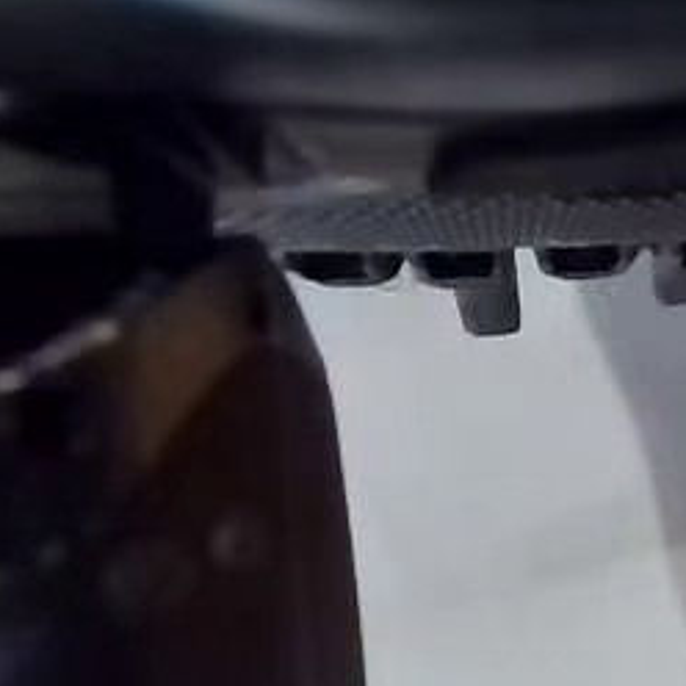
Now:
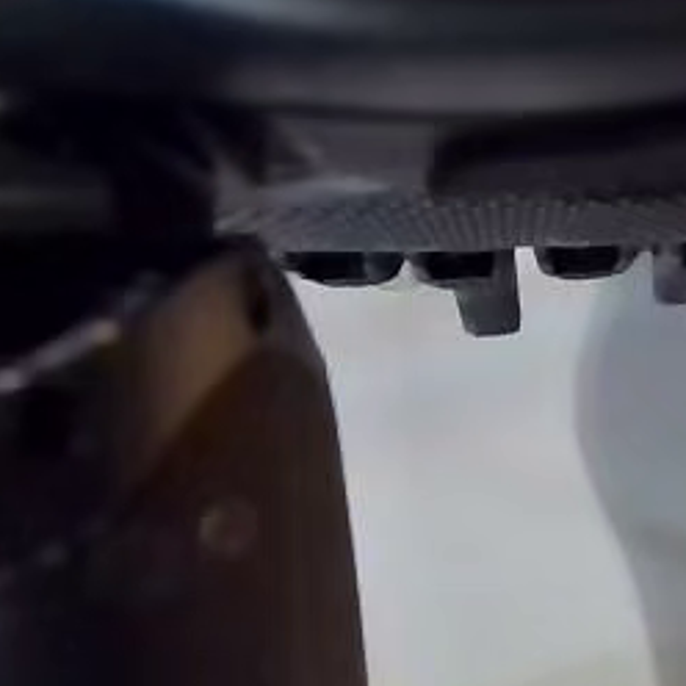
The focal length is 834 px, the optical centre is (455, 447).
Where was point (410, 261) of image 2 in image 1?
on the gripper
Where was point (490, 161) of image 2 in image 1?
on the gripper
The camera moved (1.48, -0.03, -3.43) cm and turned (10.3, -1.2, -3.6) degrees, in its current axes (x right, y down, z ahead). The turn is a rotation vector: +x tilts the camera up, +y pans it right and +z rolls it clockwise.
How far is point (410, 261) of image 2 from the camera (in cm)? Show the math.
Match in image 1: it moves with the camera, so can't triangulate
Estimated depth ≈ 10.1 cm
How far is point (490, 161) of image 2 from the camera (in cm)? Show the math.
Match in image 1: it moves with the camera, so can't triangulate
Estimated depth ≈ 6.1 cm
